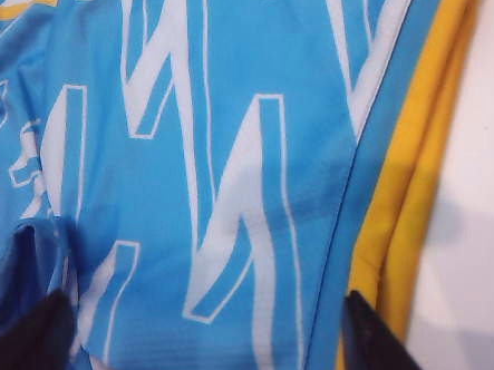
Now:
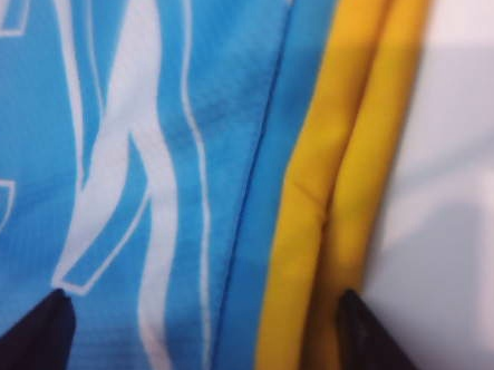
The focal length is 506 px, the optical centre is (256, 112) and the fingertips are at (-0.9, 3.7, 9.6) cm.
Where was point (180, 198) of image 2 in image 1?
[277, 262]
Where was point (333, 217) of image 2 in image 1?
[385, 280]
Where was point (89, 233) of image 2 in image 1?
[207, 282]
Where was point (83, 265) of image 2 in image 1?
[205, 304]
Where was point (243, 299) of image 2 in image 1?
[326, 329]
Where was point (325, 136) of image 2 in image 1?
[378, 228]
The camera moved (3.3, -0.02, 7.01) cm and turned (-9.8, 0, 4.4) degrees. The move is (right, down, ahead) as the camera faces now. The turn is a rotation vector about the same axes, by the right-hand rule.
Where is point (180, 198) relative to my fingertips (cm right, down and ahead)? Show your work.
Same point in image 1: (277, 262)
Lens distortion: small
Without the rotation = (277, 262) rotated by (9.8, 0, -4.4) degrees = (284, 170)
Parallax in x = 284 - 180 = 104 px
Pixels from centre = 284 - 256 = 28 px
Depth = (focal length * move right - pixels from centre * move ahead) / parallax = (506 * 3.3 - 28 * 7.01) / 104 = (1669.8 - 196.28) / 104 = 1473.52 / 104 = 14.2 cm
Right of the camera = (x - centre x) * depth / focal length = (180 - 256) * 14.2 / 506 = -2.1 cm
Down from the camera = (y - centre y) * depth / focal length = (198 - 112) * 14.2 / 506 = 2.4 cm
From the fingertips = (right, down, depth) - fingertips = (-2.1, 2.4, 14.2) - (-0.9, 3.7, 9.6) = (-1.2, -1.3, 4.6) cm
Between the fingers? no
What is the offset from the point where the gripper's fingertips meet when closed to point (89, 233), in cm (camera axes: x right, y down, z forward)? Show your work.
Same point in image 1: (207, 282)
Lens distortion: small
Without the rotation = (207, 282) rotated by (9.8, 0, -4.4) degrees = (218, 193)
Parallax in x = 218 - 89 = 129 px
Pixels from centre = 218 - 256 = -38 px
Depth = (focal length * move right - pixels from centre * move ahead) / parallax = (506 * 3.3 - (-38) * 7.01) / 129 = (1669.8 - (-266.38)) / 129 = 1936.18 / 129 = 15.0 cm
Right of the camera = (x - centre x) * depth / focal length = (89 - 256) * 15.0 / 506 = -5.0 cm
Down from the camera = (y - centre y) * depth / focal length = (233 - 112) * 15.0 / 506 = 3.6 cm
From the fingertips = (right, down, depth) - fingertips = (-5.0, 3.6, 15.0) - (-0.9, 3.7, 9.6) = (-4.1, -0.1, 5.4) cm
Between the fingers? no
